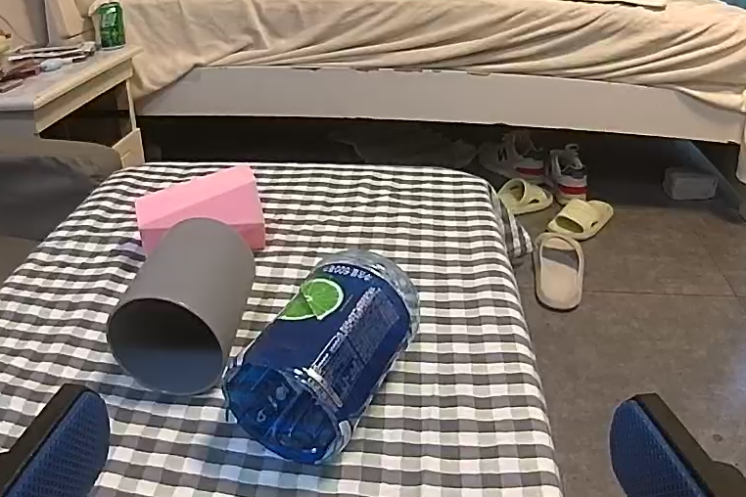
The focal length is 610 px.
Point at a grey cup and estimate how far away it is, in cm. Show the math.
Location: (197, 264)
Endpoints: (134, 279), (237, 330)
Size in the image = √((237 − 134)² + (330 − 279)²) = 115 px
Physical size ≈ 6.3 cm
Depth = focal length × physical size ÷ size in the image = 610 × 6.3 ÷ 115 = 33.4 cm
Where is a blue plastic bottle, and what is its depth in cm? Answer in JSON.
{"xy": [305, 380], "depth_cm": 26.0}
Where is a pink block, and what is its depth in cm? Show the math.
Location: (229, 199)
Endpoints: (138, 222), (260, 205)
Size in the image = √((260 − 138)² + (222 − 205)²) = 123 px
Physical size ≈ 9.4 cm
Depth = focal length × physical size ÷ size in the image = 610 × 9.4 ÷ 123 = 46.6 cm
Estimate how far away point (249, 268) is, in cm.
37.3
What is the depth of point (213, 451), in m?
0.29
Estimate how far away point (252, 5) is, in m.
1.48
